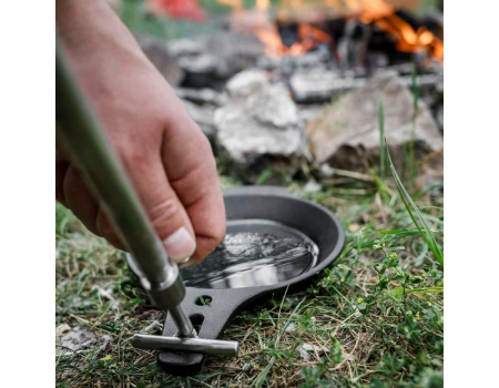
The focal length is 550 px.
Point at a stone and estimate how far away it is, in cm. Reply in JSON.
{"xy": [363, 126], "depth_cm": 80.9}
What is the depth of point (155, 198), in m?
0.350
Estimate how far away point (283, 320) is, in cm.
45.7
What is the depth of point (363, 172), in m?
0.729
